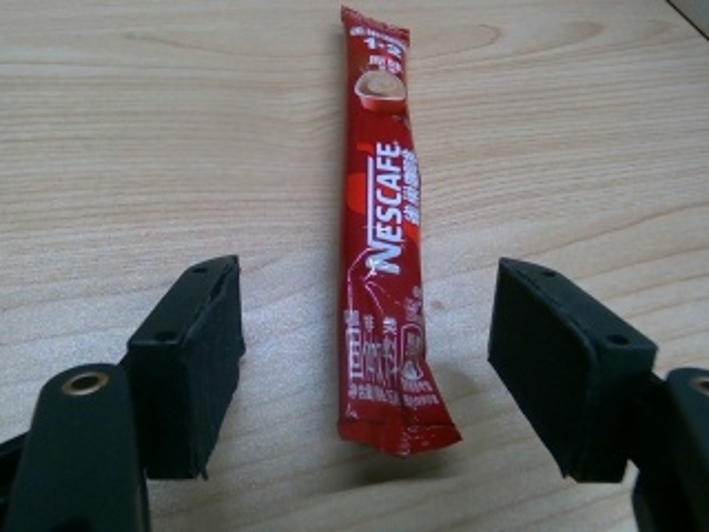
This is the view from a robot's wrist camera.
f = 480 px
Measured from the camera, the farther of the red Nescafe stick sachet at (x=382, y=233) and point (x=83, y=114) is point (x=83, y=114).
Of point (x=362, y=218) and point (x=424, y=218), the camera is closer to point (x=362, y=218).
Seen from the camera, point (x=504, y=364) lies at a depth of 4 inches.
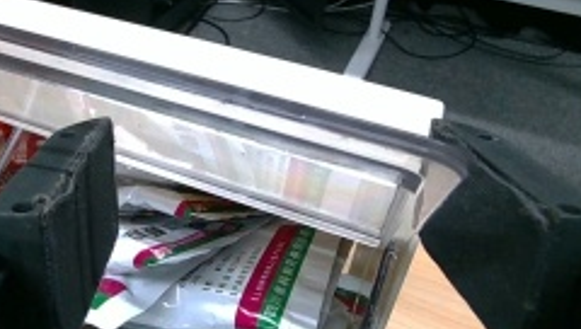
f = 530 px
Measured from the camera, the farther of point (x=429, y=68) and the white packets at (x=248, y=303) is point (x=429, y=68).
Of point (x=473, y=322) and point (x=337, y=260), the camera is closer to point (x=337, y=260).
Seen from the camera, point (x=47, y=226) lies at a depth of 3 inches.
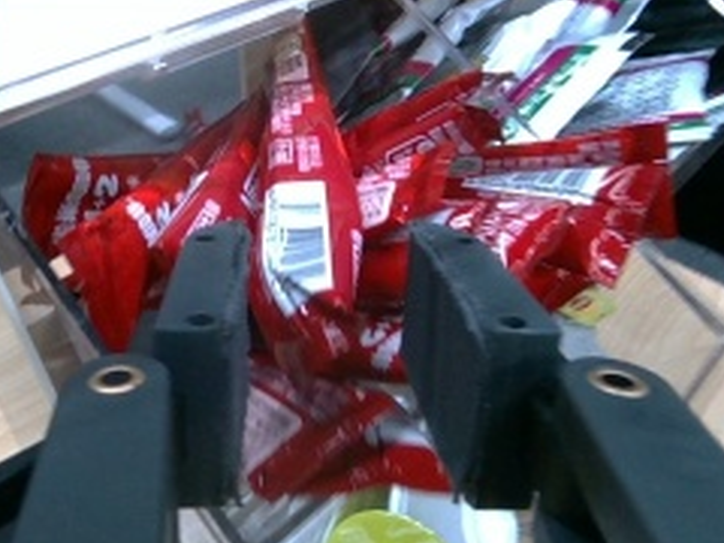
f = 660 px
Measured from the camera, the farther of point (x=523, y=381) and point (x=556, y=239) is point (x=556, y=239).
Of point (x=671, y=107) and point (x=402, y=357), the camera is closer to point (x=402, y=357).
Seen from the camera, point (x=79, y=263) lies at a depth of 4 inches.
